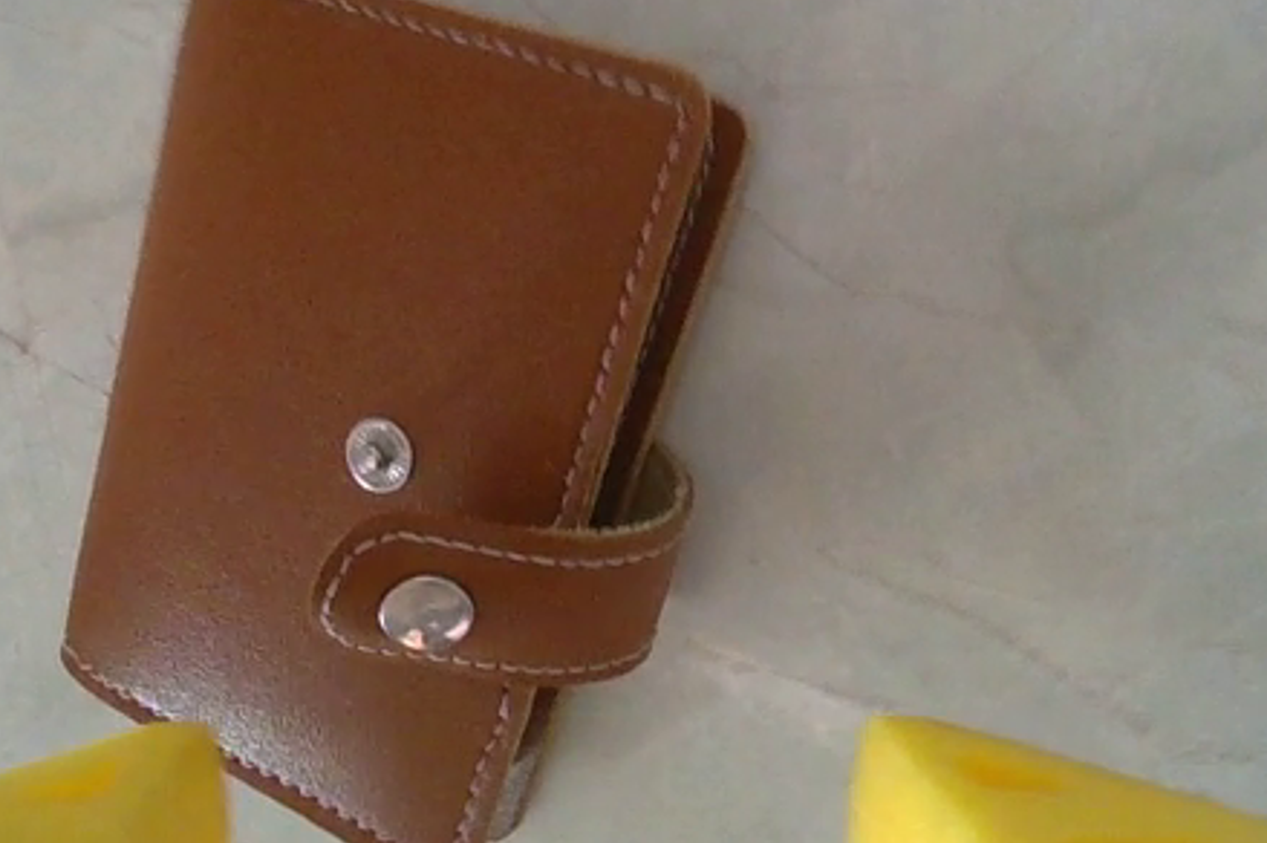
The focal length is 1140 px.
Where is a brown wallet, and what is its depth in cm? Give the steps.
Position in the image: (411, 474)
Edges: (325, 825), (486, 21)
Size in the image = √((486 - 325)² + (825 - 21)²) = 820 px
Physical size ≈ 10.3 cm
Depth = focal length × physical size / size in the image = 1140 × 10.3 / 820 = 14.3 cm
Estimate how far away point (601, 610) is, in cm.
12.5
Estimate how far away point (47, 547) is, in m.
0.193
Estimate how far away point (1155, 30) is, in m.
0.117
